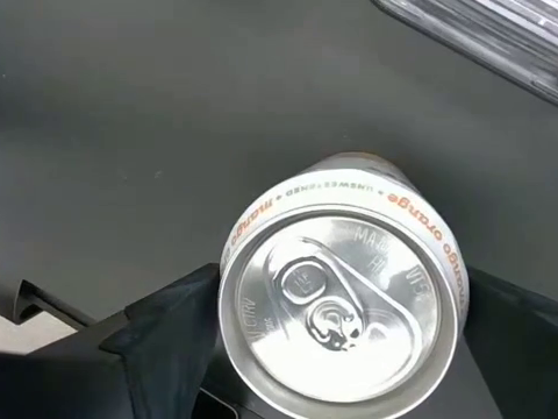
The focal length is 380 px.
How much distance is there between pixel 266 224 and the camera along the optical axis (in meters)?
0.09

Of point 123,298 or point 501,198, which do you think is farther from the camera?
point 123,298

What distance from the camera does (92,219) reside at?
23.4 cm

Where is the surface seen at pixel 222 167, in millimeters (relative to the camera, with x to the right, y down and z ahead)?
(-31, -23, 209)

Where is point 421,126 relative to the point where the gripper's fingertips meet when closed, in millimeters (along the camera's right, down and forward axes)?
(52, -60, 74)

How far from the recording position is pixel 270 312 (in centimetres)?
9.5

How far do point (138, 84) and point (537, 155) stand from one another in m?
0.21

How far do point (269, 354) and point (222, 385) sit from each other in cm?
16.4

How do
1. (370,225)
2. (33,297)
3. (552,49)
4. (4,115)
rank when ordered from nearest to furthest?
(370,225) → (552,49) → (4,115) → (33,297)

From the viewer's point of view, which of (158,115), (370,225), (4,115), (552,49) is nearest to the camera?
(370,225)

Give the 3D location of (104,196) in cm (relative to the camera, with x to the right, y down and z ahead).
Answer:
(-10.3, -0.8, 22.9)

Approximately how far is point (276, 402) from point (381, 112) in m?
0.14

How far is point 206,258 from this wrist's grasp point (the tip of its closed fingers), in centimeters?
13.0

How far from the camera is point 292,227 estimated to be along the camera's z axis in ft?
0.29

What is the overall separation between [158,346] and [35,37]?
0.22 metres

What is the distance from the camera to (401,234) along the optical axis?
8.4 centimetres

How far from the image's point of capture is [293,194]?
0.09m

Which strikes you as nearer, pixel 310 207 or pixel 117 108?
pixel 310 207

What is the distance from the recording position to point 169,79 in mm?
205

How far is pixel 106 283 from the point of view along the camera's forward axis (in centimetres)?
24.2

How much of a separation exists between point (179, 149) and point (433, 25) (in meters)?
0.14

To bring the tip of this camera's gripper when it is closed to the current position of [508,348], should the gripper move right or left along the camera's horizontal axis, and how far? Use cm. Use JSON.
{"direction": "right", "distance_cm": 3.2}

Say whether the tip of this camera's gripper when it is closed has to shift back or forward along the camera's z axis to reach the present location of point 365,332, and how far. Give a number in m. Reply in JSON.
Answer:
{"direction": "back", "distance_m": 0.018}

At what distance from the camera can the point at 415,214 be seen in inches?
3.37

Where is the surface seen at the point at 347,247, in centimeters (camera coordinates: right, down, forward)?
(1.6, 0.9, 8.7)

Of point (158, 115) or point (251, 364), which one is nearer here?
point (251, 364)

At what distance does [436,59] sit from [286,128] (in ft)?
0.26
